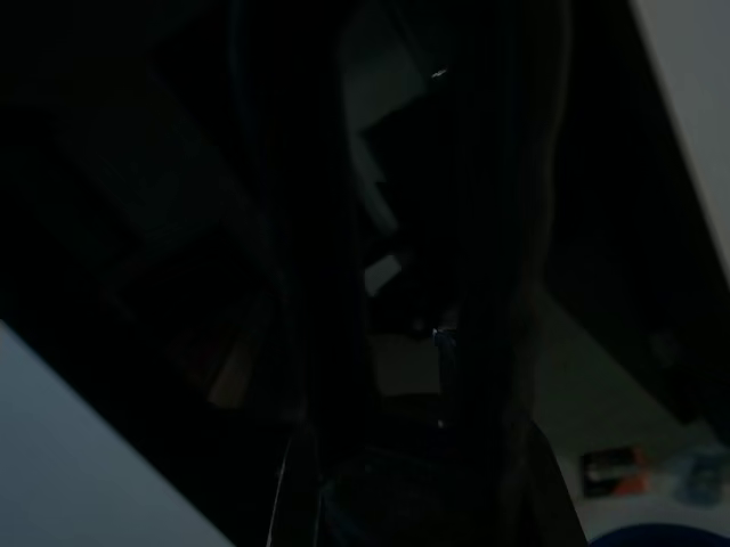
Q: What is the depth value of the spot at pixel 161,497? [inches] Reply in plain English.
A: The spot at pixel 161,497 sits about 23.3 inches away.
Q: What is the depth value of the spot at pixel 516,512? [inches] Reply in plain English.
A: The spot at pixel 516,512 sits about 2.7 inches away.
Q: What is the depth value of the spot at pixel 548,458? [inches] Reply in plain English.
A: The spot at pixel 548,458 sits about 3.3 inches away.
Q: What is the depth value of the spot at pixel 199,507? [inches] Reply in plain English.
A: The spot at pixel 199,507 sits about 23.4 inches away.
